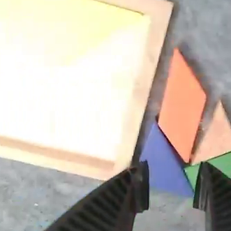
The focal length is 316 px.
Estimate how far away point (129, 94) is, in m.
0.195
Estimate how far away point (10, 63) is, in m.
0.190
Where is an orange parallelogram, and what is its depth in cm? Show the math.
Position in the image: (182, 104)
Edges: (162, 101), (204, 110)
Size in the image = √((204 − 162)² + (110 − 101)²) = 43 px
True size ≈ 2.6 cm
Depth = focal length × true size / size in the image = 316 × 2.6 / 43 = 19.1 cm
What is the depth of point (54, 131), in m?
0.206
